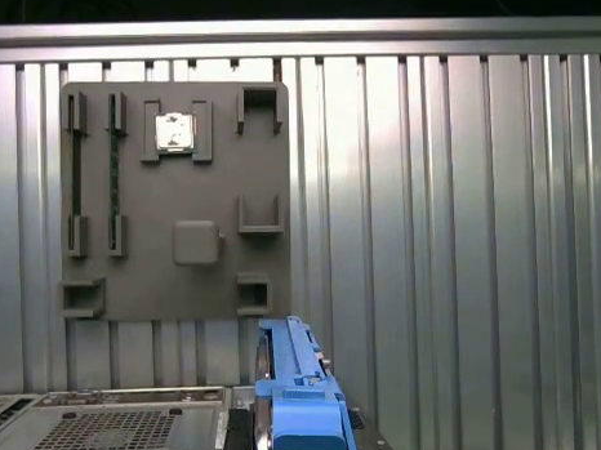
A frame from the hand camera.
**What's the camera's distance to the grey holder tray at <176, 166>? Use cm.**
The grey holder tray at <176, 166> sits about 46.0 cm away.

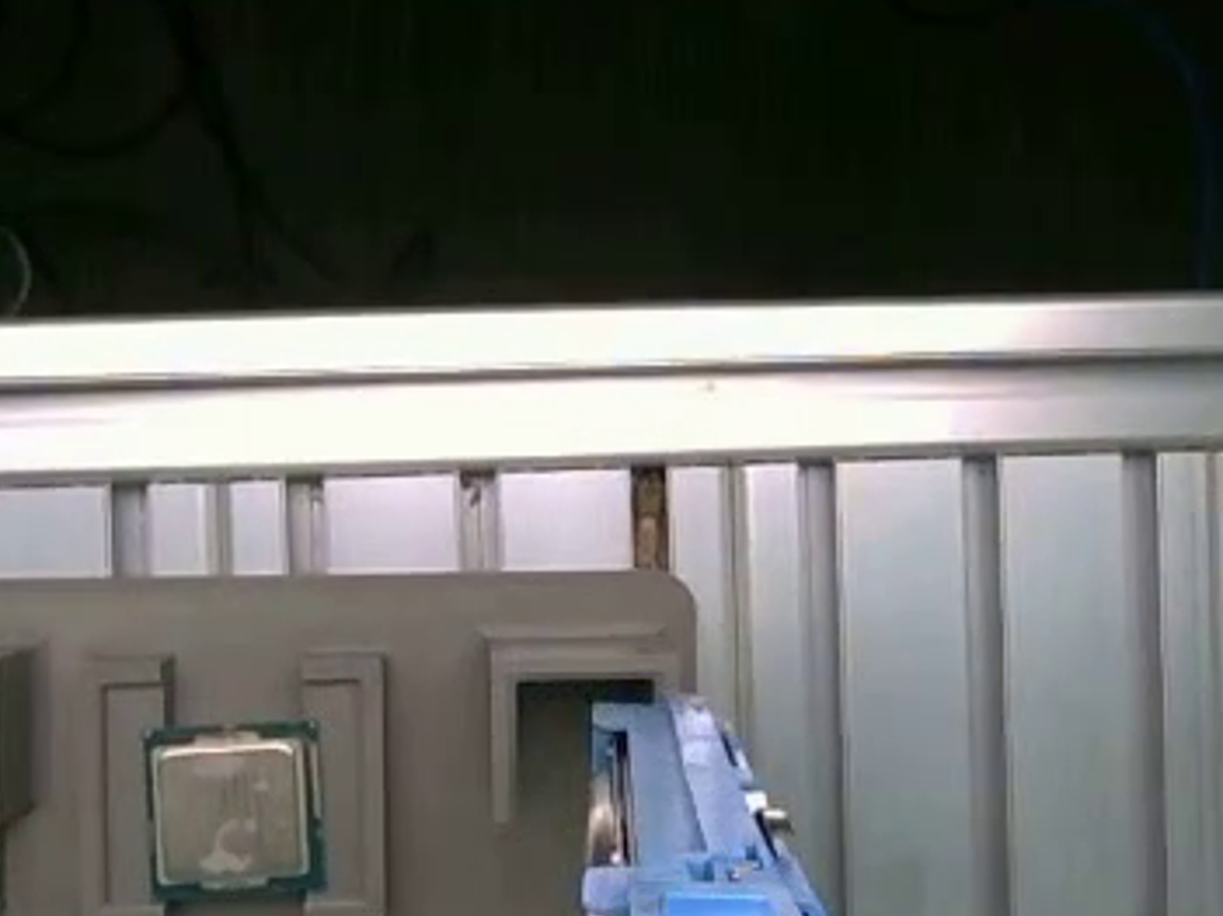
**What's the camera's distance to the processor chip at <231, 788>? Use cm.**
The processor chip at <231, 788> sits about 29.5 cm away.

